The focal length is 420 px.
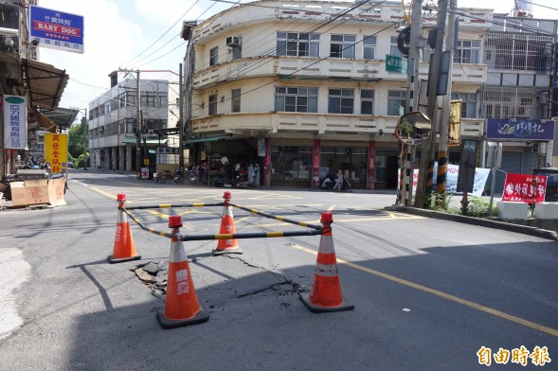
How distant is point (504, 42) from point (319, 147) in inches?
564

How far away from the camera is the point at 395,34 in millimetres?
27905

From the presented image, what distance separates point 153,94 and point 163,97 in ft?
4.23

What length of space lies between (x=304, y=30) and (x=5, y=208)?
20.6 meters

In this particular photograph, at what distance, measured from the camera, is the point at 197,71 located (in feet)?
107

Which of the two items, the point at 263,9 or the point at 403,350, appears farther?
the point at 263,9

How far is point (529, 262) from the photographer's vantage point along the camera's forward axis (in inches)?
272

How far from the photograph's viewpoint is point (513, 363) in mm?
3433

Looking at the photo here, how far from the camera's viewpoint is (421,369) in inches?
128

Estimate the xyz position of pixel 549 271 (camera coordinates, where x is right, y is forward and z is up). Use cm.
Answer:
(414, 639, -131)

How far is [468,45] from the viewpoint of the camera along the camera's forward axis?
92.5 ft

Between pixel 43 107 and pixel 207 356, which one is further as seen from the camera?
pixel 43 107

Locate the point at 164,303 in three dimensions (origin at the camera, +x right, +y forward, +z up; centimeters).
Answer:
(-130, 470, -133)

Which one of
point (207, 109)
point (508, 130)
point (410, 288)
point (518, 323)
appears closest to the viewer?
point (518, 323)

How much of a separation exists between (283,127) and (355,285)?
22.0 meters

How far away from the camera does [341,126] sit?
27215mm

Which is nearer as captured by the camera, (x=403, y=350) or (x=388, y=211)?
(x=403, y=350)

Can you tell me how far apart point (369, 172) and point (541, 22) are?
14870 millimetres

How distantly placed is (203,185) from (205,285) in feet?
79.9

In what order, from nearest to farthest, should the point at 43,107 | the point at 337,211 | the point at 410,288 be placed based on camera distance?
the point at 410,288 → the point at 337,211 → the point at 43,107

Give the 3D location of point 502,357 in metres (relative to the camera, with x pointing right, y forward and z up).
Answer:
(1.89, 3.52, -1.45)

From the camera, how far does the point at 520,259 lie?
23.3 ft

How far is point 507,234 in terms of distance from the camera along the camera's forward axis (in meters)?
9.79
